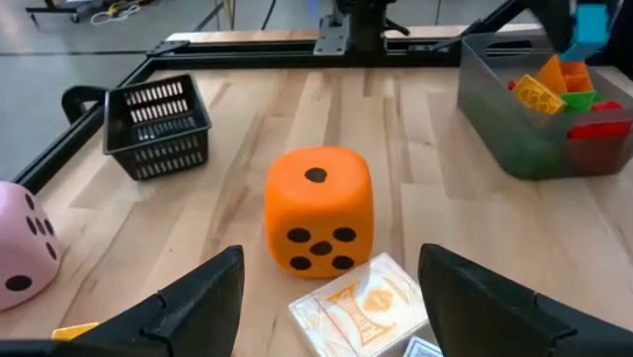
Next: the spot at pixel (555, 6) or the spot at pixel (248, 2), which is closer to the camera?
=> spot at pixel (555, 6)
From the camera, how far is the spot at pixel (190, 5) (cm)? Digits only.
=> 387.9
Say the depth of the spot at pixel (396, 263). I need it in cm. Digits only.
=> 29.7
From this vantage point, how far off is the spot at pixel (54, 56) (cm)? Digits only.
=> 309.8
